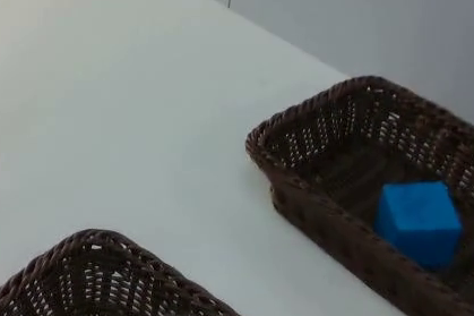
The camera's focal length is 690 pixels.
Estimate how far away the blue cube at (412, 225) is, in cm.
54.4
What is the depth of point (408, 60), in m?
0.740
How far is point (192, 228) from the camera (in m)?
0.625
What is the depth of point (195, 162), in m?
0.693
